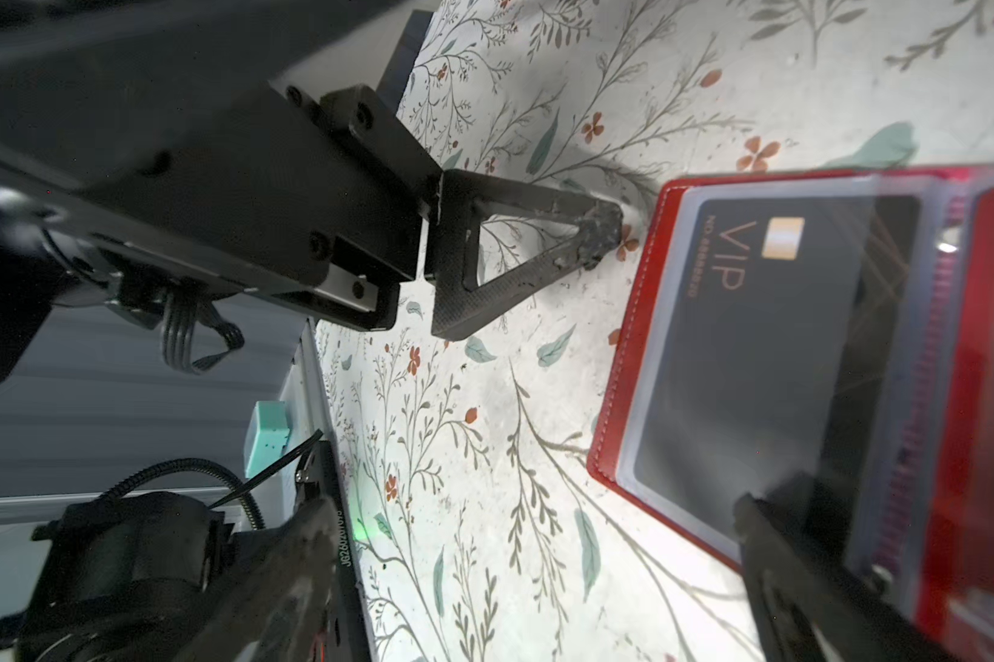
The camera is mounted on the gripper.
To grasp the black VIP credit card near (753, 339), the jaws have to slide right.
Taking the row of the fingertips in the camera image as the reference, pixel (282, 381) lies above it.
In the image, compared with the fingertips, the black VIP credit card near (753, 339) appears higher.
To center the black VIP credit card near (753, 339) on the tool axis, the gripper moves 5.4cm right and 3.0cm up.
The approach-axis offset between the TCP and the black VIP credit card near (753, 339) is 2.8cm.
